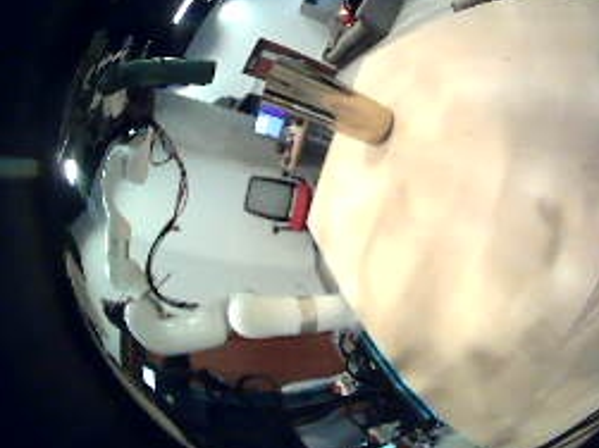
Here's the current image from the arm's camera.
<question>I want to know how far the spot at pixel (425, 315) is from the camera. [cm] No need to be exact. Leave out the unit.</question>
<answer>22</answer>
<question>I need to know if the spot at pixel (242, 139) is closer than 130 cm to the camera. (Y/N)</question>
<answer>N</answer>
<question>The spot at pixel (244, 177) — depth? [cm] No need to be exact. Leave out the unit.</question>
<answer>251</answer>
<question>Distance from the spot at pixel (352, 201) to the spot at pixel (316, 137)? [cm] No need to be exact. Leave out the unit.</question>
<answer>199</answer>
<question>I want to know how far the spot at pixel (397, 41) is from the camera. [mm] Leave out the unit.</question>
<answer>308</answer>
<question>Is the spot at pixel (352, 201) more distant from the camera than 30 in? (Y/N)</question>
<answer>N</answer>
